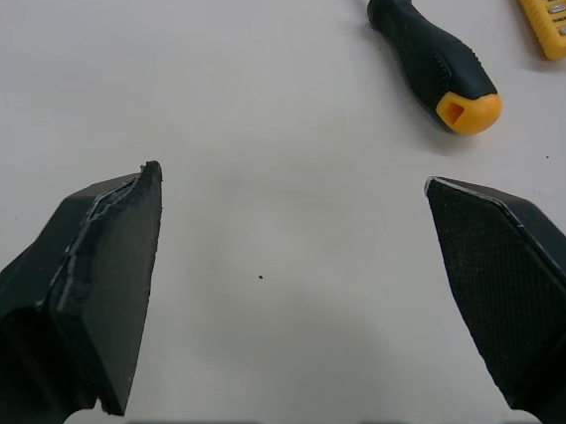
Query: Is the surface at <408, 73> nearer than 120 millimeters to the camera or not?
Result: No.
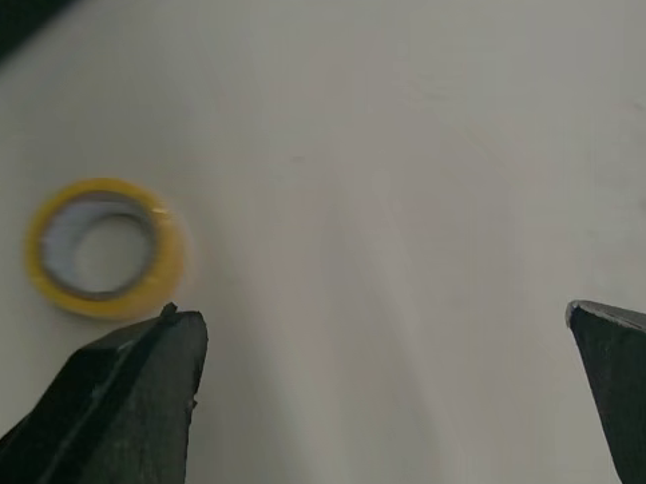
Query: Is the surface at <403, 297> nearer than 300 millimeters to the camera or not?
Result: Yes.
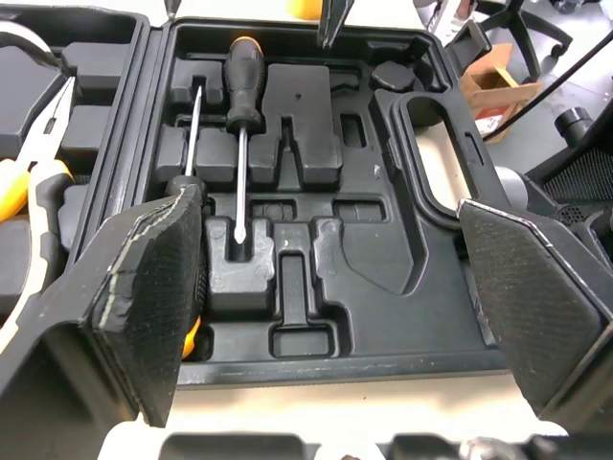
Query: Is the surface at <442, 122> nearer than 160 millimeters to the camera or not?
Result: No.
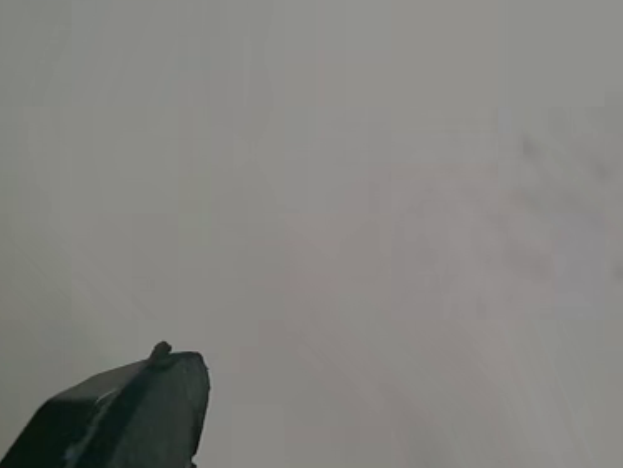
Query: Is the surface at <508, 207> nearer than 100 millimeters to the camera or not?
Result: No.
